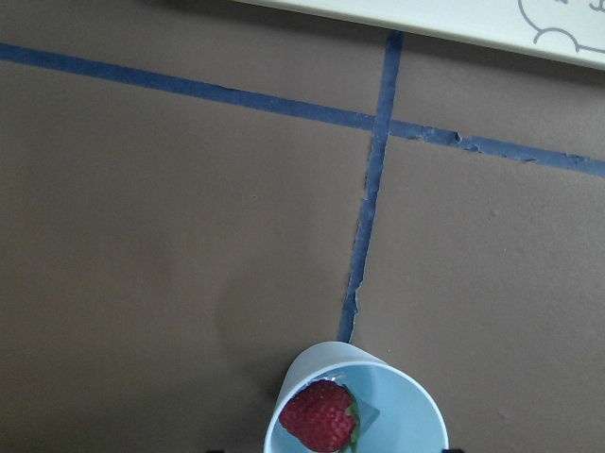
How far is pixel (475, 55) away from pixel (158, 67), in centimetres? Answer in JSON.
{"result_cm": 19.7}
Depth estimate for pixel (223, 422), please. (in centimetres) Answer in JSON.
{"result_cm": 26.0}
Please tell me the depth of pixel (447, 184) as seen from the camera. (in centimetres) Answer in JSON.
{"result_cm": 27.4}
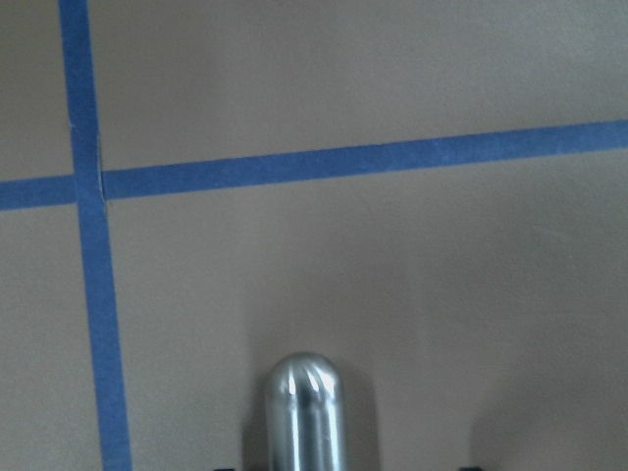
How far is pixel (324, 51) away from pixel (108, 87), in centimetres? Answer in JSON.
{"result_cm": 7.4}
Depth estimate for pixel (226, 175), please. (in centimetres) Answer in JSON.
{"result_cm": 15.4}
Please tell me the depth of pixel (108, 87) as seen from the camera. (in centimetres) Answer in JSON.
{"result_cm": 15.4}
